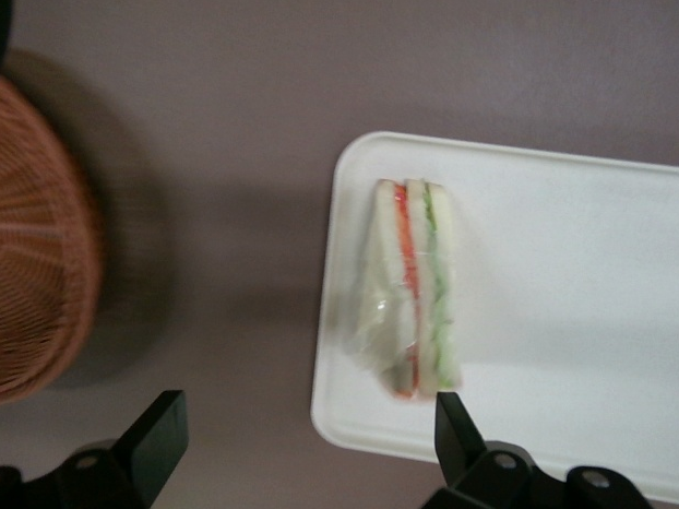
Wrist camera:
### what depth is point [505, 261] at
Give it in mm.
It's roughly 314 mm from the lens.

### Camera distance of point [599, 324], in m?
Maybe 0.319 m.

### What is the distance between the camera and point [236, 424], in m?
Looks like 0.387 m.

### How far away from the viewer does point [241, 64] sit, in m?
Roughly 0.301 m.

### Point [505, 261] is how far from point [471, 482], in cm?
approx 24.3 cm

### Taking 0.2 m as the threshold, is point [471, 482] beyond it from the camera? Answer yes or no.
No.

